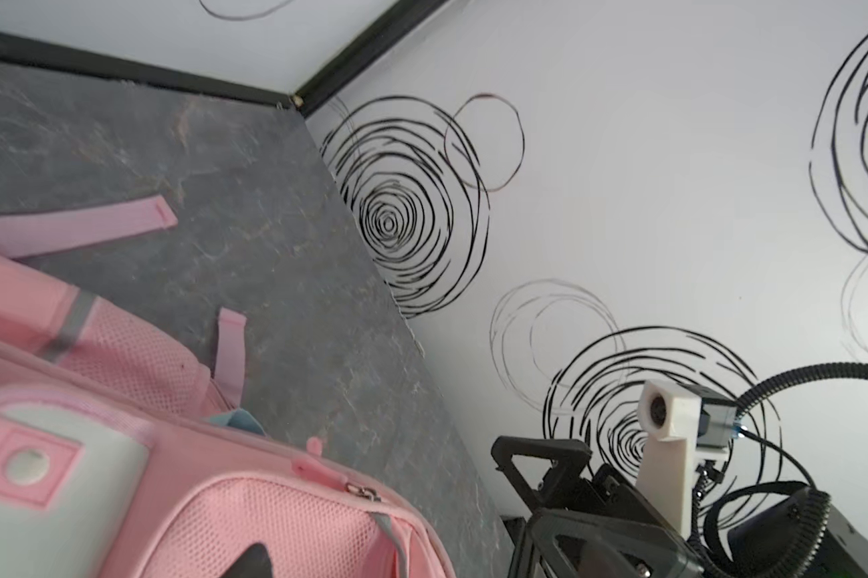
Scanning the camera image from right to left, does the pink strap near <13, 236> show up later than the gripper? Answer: yes
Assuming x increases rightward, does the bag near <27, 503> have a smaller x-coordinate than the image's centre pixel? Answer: yes
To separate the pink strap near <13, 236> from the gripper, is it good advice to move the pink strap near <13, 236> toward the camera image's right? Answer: no
